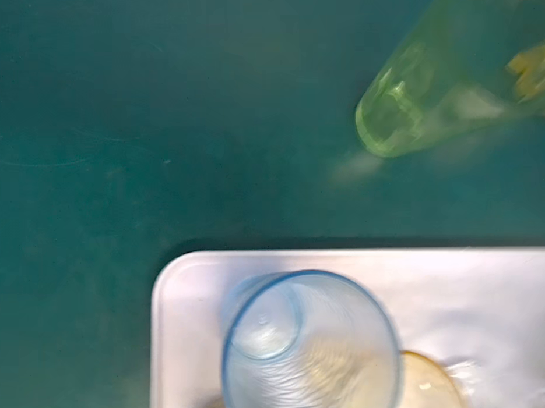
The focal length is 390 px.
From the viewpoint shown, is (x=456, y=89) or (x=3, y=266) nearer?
(x=456, y=89)

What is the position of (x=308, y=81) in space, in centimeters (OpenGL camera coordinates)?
(2.9, 9.7, -34.4)

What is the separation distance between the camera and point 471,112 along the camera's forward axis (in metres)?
0.230

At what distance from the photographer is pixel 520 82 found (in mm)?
243

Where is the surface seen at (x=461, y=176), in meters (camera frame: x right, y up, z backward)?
(0.165, 0.021, -0.363)

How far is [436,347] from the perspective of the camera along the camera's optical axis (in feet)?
1.106

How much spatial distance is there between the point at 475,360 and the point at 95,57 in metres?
0.394

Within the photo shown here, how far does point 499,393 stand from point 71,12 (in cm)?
46.3

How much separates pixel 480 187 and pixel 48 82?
377 mm

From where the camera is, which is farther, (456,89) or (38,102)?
(38,102)

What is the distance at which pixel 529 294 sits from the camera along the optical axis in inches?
14.13

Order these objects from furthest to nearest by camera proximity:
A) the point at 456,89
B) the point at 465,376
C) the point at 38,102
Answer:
the point at 465,376 → the point at 38,102 → the point at 456,89

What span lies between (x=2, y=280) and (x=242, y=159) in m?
0.205

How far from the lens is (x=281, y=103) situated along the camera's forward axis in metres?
0.337

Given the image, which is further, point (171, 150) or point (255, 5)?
point (255, 5)

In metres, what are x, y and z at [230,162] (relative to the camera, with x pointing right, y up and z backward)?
(-0.036, 0.031, -0.323)

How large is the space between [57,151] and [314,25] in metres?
0.239

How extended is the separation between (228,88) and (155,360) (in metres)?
0.212

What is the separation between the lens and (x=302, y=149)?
13.24 inches

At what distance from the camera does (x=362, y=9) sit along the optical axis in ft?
1.186

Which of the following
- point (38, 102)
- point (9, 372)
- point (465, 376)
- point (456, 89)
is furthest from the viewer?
point (465, 376)

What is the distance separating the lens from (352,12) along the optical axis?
359 millimetres

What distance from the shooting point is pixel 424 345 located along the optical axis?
1.100 feet
